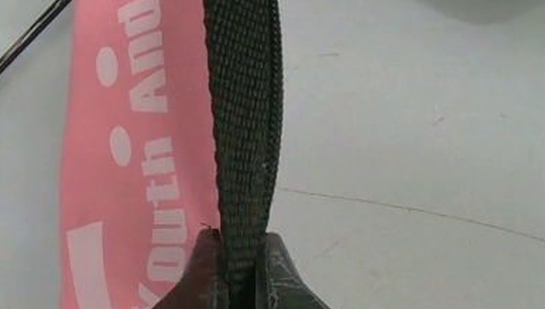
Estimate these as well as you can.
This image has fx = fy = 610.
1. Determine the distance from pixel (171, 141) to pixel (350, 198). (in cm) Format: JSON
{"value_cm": 13.3}
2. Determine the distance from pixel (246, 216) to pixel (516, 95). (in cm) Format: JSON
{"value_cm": 17.4}
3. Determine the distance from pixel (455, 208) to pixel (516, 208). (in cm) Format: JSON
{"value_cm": 2.4}
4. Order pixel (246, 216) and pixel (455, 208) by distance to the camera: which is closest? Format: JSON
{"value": "pixel (246, 216)"}
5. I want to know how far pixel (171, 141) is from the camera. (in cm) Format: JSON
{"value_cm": 16.3}
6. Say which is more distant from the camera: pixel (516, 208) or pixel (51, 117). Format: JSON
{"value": "pixel (51, 117)"}
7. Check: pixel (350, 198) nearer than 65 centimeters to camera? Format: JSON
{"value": true}
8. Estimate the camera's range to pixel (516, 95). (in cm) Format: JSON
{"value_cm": 25.4}
